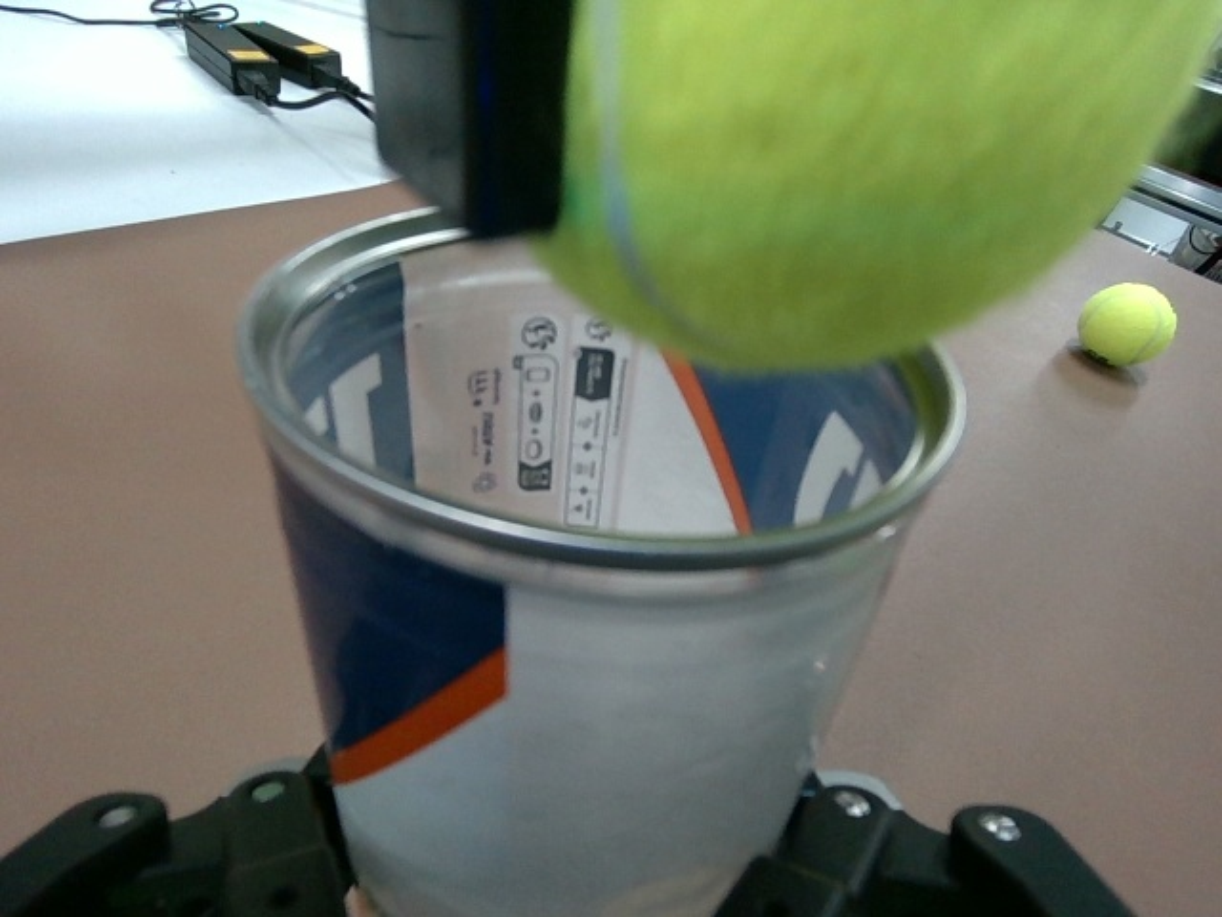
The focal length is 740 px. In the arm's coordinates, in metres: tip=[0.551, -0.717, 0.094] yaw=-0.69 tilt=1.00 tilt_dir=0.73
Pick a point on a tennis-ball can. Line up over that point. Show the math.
Tennis-ball can: at (592, 562)
Spot straight below the gripper: (516, 906)
Error right in the image ≈ -0.015 m, ignoring height (the point only appears right of the landing spot because of the viewpoint)
Error up in the image ≈ -0.043 m, ignoring height (the point only appears above the landing spot because of the viewpoint)
Image right, in the arm's axes = (cos(yaw), sin(yaw)) = (cos(-0.69), sin(-0.69)) = (0.771, -0.637)
Image up, in the arm's axes = (-sin(yaw), cos(yaw)) = (0.637, 0.771)
Move = error right × image right + error up × image up = -0.015 × (0.771, -0.637) + (-0.043) × (0.637, 0.771) = (-0.039, -0.024) m
New position = tip + move = (0.551, -0.717) + (-0.039, -0.024) = (0.512, -0.741) m
Distance to move = √((-0.039)² + (-0.024)²) = 0.046 m
Lined up before moving (within 0.02 m)? 0.046 ≥ 0.02, so no
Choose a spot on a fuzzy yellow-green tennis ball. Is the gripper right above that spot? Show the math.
Fuzzy yellow-green tennis ball: at (808, 182)
Spot straight below the gripper: (516, 906)
Error right in the image ≈ -0.002 m
Error up in the image ≈ -0.024 m, ignoring height (the point only appears above the landing spot because of the viewpoint)
Image right, in the arm's axes = (cos(yaw), sin(yaw)) = (cos(-0.69), sin(-0.69)) = (0.771, -0.637)
Image up, in the arm's axes = (-sin(yaw), cos(yaw)) = (0.637, 0.771)
Move = error right × image right + error up × image up = -0.002 × (0.771, -0.637) + (-0.024) × (0.637, 0.771) = (-0.017, -0.017) m
New position = tip + move = (0.551, -0.717) + (-0.017, -0.017) = (0.534, -0.734) m
Distance to move = √((-0.017)² + (-0.017)²) = 0.024 m
Lined up (within 0.02 m)? 0.024 ≥ 0.02, so no
